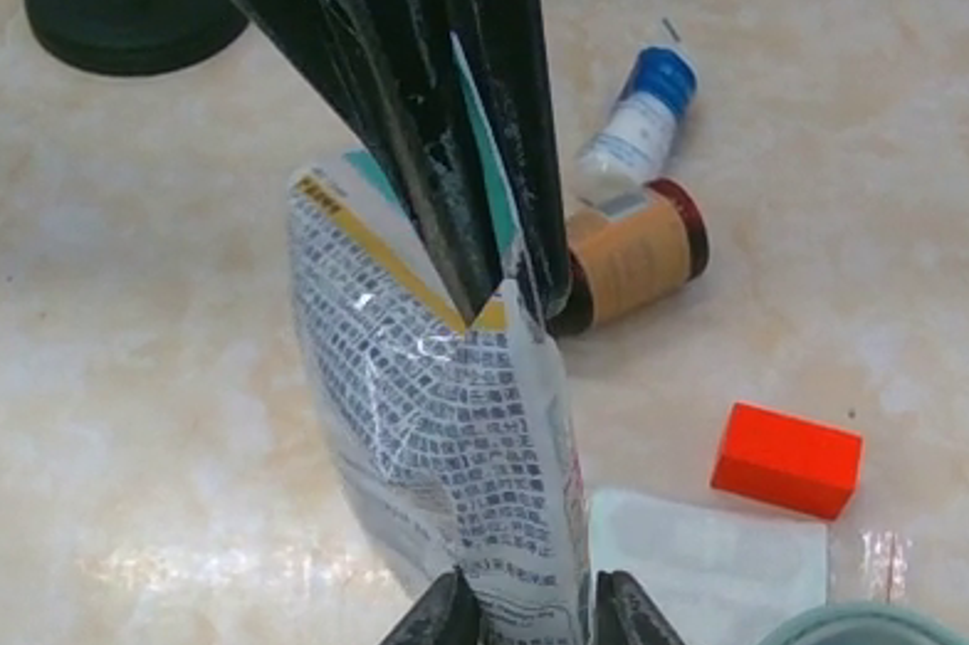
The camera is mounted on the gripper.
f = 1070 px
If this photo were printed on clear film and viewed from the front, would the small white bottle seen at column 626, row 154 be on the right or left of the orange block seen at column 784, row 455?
Left
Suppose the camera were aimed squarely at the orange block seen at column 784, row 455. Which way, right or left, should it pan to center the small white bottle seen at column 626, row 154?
Left
